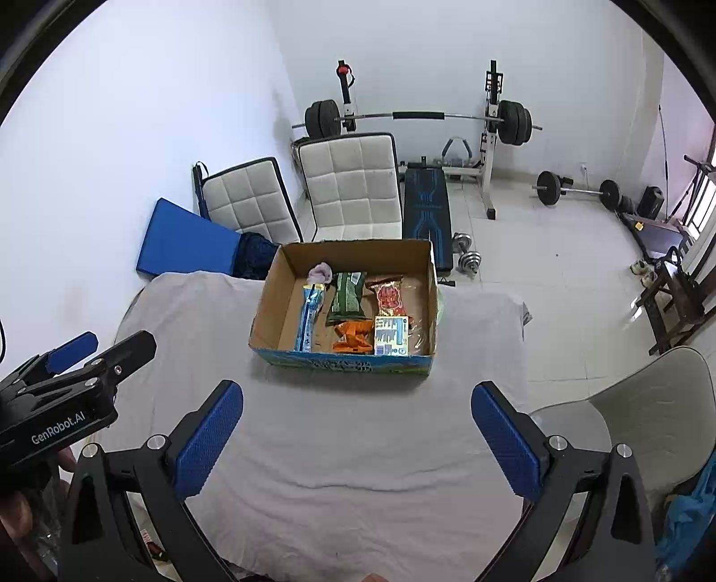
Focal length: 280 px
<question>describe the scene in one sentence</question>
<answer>A gripper view of a cloth-covered surface with an open cardboard box of small packaged items on it, and chairs and weightlifting gear in the room behind.</answer>
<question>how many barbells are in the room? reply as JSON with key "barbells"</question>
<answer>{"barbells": 2}</answer>
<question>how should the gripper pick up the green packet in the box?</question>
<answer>Pinch it gently from above and avoid squeezing hard, so the packet and its contents aren't crushed.</answer>
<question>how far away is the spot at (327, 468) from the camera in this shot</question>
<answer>About 41.6 cm.</answer>
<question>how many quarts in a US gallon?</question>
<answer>4 quarts</answer>
